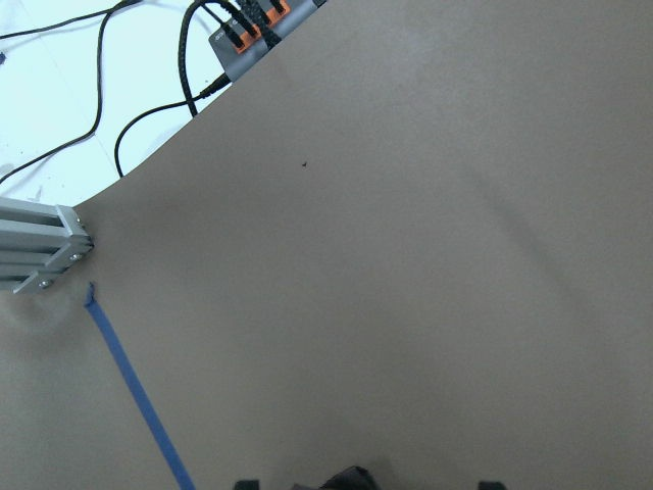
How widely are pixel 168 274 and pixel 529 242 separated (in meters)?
0.231

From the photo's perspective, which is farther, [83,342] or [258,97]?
[83,342]

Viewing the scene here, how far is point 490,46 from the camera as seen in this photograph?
0.277 meters

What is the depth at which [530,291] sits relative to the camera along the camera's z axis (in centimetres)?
25.9

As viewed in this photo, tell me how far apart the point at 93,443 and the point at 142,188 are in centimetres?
18.3

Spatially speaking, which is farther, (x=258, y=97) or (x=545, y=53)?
(x=258, y=97)

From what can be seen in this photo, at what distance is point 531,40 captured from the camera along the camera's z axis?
270 millimetres

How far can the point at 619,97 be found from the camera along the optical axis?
25.5cm

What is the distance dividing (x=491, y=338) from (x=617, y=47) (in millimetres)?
174

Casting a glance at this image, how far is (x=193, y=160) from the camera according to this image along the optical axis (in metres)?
0.326

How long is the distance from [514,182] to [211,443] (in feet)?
0.813

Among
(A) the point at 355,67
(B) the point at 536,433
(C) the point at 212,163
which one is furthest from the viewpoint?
(C) the point at 212,163

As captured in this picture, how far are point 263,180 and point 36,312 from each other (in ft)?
0.670

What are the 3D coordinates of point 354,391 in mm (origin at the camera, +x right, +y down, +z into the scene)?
(16, 89, 282)

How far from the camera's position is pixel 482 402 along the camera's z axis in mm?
261

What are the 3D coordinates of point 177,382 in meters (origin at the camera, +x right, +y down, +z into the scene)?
(-0.101, 0.093, 0.316)

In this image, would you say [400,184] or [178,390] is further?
[178,390]

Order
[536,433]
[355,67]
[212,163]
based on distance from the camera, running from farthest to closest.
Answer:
[212,163] > [355,67] > [536,433]

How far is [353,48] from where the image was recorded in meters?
0.300

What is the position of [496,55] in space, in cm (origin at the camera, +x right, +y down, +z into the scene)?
(9.8, -11.0, 27.5)

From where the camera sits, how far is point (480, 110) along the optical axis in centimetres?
27.5

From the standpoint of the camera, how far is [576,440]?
245 mm

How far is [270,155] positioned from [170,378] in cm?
16.3
